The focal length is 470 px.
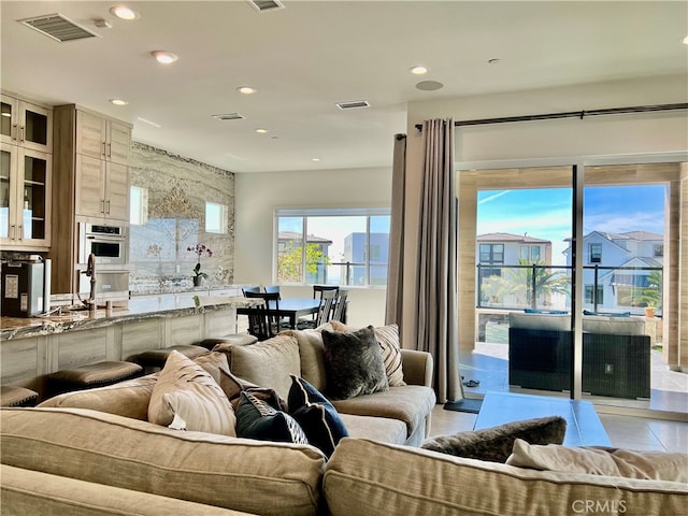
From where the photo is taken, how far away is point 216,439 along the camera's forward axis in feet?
3.78

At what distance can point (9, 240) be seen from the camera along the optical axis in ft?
14.6

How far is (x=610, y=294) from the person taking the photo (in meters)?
4.49

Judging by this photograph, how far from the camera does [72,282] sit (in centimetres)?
484

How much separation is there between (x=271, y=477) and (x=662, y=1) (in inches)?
134

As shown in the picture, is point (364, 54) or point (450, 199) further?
point (450, 199)

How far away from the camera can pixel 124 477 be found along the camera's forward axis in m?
1.08

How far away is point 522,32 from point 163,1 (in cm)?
234

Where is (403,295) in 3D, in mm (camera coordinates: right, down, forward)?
(605, 376, 4723)

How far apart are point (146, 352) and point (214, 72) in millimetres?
2346

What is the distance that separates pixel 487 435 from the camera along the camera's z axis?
1.18m

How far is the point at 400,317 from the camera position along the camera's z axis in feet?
15.8

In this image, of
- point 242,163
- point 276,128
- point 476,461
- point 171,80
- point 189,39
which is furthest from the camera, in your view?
point 242,163

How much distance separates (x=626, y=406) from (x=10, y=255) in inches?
243

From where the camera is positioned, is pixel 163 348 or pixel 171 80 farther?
pixel 171 80

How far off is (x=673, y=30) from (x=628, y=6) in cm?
57

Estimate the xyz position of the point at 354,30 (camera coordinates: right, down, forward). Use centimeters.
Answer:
(7, -155, 317)

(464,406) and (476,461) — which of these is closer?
(476,461)

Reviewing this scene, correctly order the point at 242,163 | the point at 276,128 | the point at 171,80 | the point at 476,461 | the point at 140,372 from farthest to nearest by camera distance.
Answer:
1. the point at 242,163
2. the point at 276,128
3. the point at 171,80
4. the point at 140,372
5. the point at 476,461

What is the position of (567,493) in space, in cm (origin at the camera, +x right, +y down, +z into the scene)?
(42, 45, 88)

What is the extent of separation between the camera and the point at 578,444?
7.66ft

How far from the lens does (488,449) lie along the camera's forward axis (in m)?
1.16

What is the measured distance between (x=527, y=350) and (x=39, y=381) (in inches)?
164
